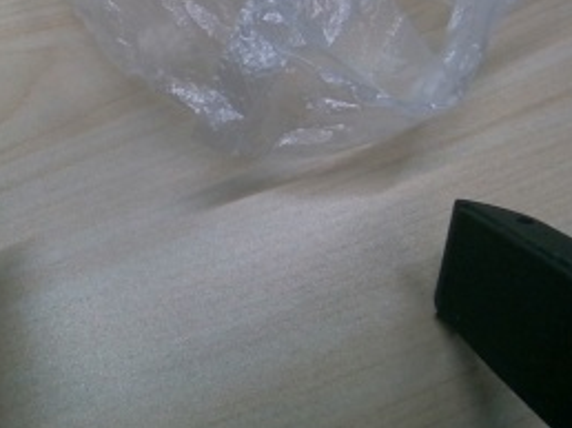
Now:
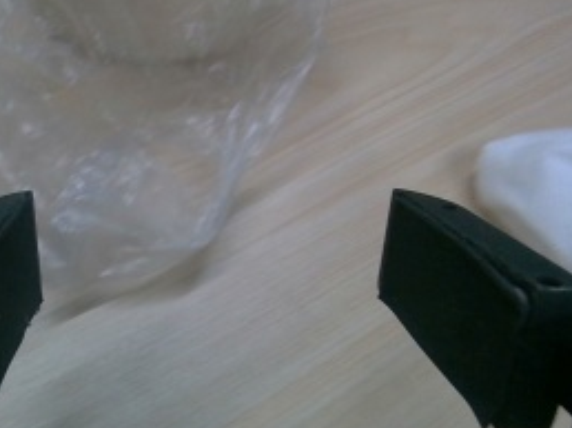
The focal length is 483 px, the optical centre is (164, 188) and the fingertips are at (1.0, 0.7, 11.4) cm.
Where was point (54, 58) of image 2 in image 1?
out of view
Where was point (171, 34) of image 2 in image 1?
out of view
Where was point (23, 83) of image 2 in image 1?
out of view
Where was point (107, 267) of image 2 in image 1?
[291, 131]
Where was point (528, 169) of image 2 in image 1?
out of view
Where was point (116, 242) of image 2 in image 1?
[313, 93]
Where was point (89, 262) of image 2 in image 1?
[271, 120]
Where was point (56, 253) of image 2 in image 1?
[229, 100]
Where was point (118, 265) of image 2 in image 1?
[306, 130]
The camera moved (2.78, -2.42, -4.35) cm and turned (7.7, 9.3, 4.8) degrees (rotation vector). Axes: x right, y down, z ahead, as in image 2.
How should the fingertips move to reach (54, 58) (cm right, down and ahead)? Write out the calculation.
Same point in image 1: out of view, so can't triangulate
Depth ≈ 20.6 cm
Right of the camera = (x − centre x) × depth ÷ focal length = (54 − 164) × 20.6 ÷ 483 = -4.7 cm
Down from the camera = (y − centre y) × depth ÷ focal length = (58 − 188) × 20.6 ÷ 483 = -5.5 cm
From the fingertips = (right, down, depth) − fingertips = (-4.7, -5.5, 20.6) − (1.0, 0.7, 11.4) = (-5.7, -6.2, 9.2) cm
Would the fingertips close on that exact spot? no
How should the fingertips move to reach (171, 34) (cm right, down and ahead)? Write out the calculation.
Same point in image 1: out of view, so can't triangulate
Depth ≈ 19.7 cm
Right of the camera = (x − centre x) × depth ÷ focal length = (171 − 164) × 19.7 ÷ 483 = 0.3 cm
Down from the camera = (y − centre y) × depth ÷ focal length = (34 − 188) × 19.7 ÷ 483 = -6.3 cm
From the fingertips = (right, down, depth) − fingertips = (0.3, -6.3, 19.7) − (1.0, 0.7, 11.4) = (-0.7, -7.0, 8.3) cm
Would the fingertips close on that exact spot? no
